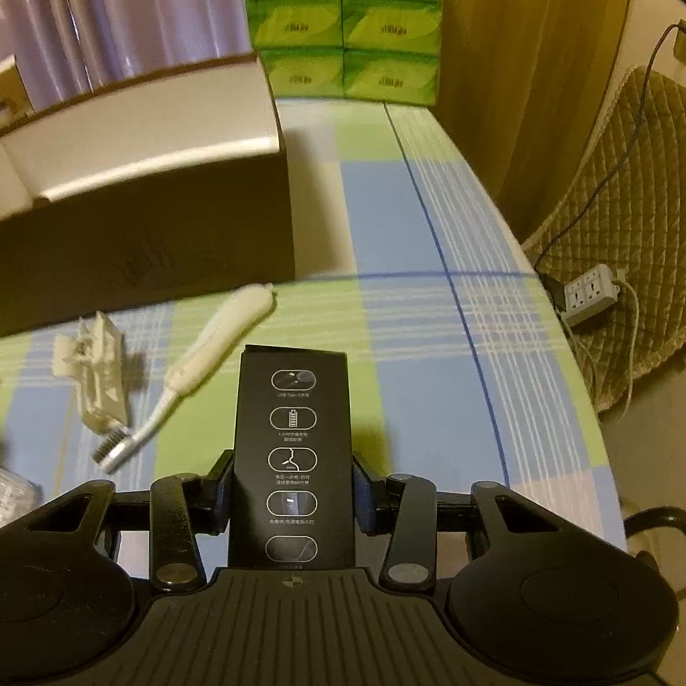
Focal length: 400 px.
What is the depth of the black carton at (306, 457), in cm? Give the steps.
True size ≈ 3.6 cm
Edges: (234, 457), (351, 457)
Size in the image = 351 - 234 = 117 px
Depth = focal length × true size / size in the image = 400 × 3.6 / 117 = 12.3 cm
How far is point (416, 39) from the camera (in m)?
0.370
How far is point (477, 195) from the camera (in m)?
0.356
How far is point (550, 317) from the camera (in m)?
0.277
